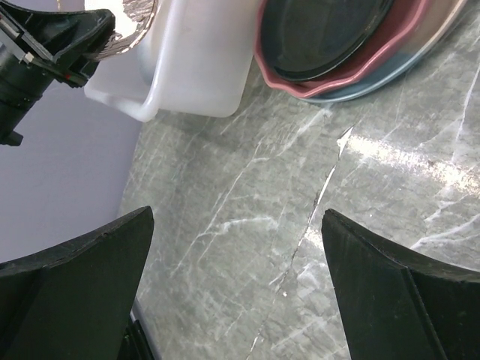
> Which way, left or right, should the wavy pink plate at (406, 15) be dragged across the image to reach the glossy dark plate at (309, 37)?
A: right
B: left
B
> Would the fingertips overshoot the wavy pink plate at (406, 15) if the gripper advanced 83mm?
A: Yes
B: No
B
